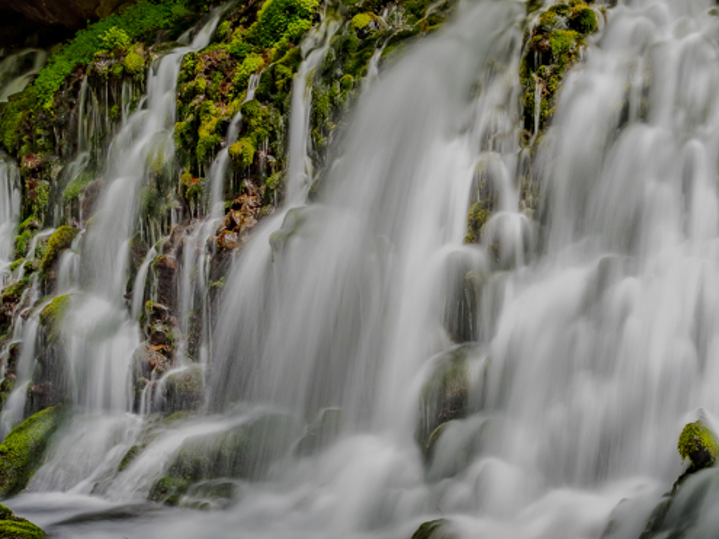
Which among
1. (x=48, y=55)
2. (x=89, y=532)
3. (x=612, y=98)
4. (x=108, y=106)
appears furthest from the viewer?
(x=48, y=55)

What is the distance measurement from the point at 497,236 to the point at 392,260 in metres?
1.28

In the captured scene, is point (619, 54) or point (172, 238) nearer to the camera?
point (619, 54)

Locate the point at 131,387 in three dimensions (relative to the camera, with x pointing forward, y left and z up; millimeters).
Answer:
(11025, 2632, -1382)

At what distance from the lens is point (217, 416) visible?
10274 mm

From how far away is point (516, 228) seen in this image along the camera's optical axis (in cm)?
937

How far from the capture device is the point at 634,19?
416 inches

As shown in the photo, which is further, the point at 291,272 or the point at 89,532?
the point at 291,272

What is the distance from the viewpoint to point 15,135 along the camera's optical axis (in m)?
15.8

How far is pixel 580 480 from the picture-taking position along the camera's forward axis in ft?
24.5

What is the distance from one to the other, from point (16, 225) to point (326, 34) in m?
5.89

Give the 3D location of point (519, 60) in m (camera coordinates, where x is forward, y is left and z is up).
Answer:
(10.65, -1.91, 2.50)

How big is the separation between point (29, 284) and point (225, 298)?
11.3ft

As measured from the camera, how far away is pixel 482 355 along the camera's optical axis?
8703 mm

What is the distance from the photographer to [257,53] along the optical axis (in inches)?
547

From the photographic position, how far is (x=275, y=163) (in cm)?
1224

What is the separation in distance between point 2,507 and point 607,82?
7299 millimetres

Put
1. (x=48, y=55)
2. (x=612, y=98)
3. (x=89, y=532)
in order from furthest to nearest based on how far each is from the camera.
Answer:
1. (x=48, y=55)
2. (x=612, y=98)
3. (x=89, y=532)

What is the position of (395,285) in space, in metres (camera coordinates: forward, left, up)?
(9.87, -0.41, -0.17)

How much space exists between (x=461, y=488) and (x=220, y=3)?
1131 cm

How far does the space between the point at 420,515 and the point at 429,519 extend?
0.63 ft

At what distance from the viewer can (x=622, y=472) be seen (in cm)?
739

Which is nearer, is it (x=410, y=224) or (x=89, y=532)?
(x=89, y=532)
